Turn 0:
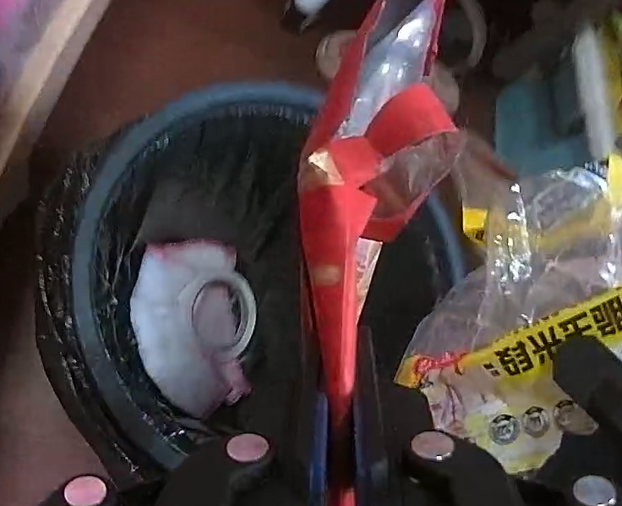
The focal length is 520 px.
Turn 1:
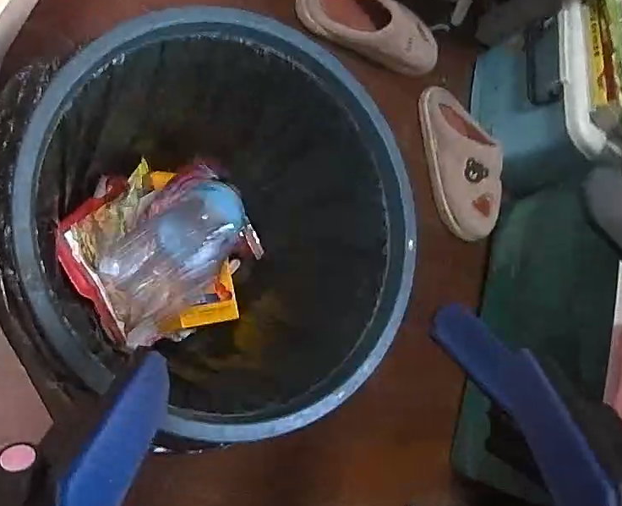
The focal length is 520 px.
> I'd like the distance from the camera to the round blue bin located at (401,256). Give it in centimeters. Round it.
The depth is 38 cm.
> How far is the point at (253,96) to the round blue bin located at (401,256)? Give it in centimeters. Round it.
Best guess: 17 cm.
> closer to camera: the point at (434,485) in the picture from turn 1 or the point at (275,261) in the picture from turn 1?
Pretty sure it's the point at (275,261) in the picture from turn 1.
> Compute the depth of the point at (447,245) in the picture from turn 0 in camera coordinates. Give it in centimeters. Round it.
It's about 38 cm away.
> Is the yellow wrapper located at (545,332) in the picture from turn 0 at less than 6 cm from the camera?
No.
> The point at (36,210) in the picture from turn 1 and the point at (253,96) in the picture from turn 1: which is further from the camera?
It's the point at (253,96) in the picture from turn 1.
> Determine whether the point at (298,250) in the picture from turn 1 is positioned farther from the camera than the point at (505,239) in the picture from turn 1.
No.
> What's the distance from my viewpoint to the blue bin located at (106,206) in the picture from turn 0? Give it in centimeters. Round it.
27 cm.
